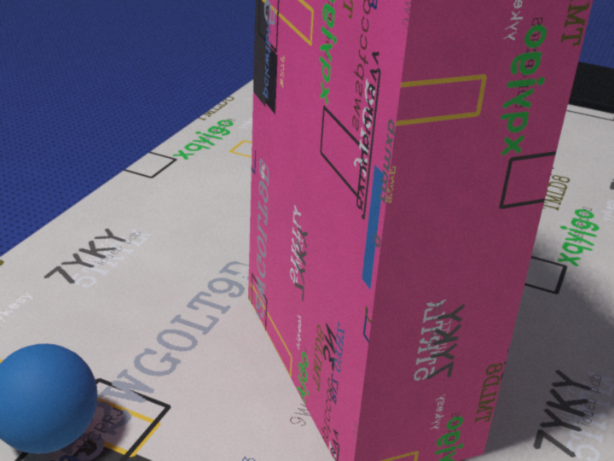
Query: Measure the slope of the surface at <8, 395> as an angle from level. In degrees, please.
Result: 50°
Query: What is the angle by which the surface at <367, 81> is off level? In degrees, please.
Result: 90°
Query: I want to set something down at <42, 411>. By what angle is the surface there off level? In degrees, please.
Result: 63°
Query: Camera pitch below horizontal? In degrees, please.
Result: 32°
